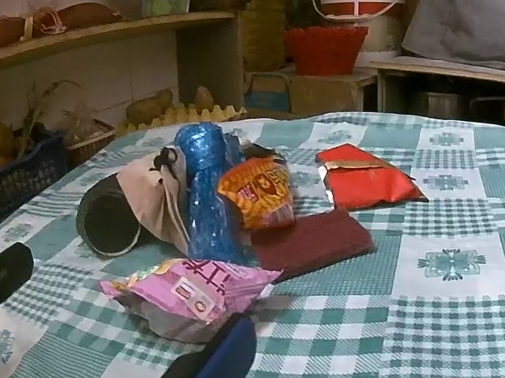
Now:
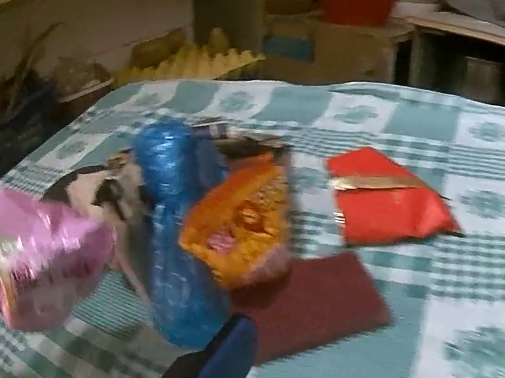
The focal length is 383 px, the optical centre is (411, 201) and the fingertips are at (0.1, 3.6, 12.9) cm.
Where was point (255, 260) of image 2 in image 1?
[271, 208]
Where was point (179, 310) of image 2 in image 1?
[212, 242]
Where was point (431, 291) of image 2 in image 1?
[403, 232]
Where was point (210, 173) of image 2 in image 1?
[234, 157]
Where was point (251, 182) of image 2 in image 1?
[264, 166]
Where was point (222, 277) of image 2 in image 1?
[247, 216]
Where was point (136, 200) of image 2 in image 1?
[183, 168]
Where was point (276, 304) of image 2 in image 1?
[285, 244]
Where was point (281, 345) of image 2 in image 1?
[293, 262]
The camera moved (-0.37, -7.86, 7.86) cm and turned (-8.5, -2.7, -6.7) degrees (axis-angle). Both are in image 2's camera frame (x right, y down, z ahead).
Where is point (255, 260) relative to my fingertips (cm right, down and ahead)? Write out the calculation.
Same point in image 1: (271, 208)
Lens distortion: large, but it has little effect on this depth
Corrected for the turn = (271, 208) rotated by (8.5, 2.7, 6.7) degrees = (293, 136)
Disparity in y = 136 − 260 = -124 px
Pixels from centre = 136 − 201 = -65 px
Depth = (focal length × move down − pixels from centre × move ahead) / disparity = (383 × (-7.86) − (-65) × 7.86) / (-124) = (-3010.38 − (-510.9)) / (-124) = -2499.48 / (-124) = 20.2 cm
Right of the camera ≈ -8.8 cm
Down from the camera ≈ 3.4 cm
Offset = (right, down, depth) − fingertips = (-8.8, 3.4, 20.2) − (0.1, 3.6, 12.9) = (-8.9, -0.2, 7.3) cm
Would closing now pinch that exact spot? no
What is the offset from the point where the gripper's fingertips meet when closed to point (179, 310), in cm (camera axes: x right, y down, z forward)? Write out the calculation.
Same point in image 1: (212, 242)
Lens distortion: too large to triangulate
Depth ≈ 16.5 cm
Right of the camera ≈ -11.9 cm
Down from the camera ≈ 5.6 cm
Offset = (right, down, depth) − fingertips = (-11.9, 5.6, 16.5) − (0.1, 3.6, 12.9) = (-12.0, 2.0, 3.6) cm
Would closing now pinch that exact spot? no
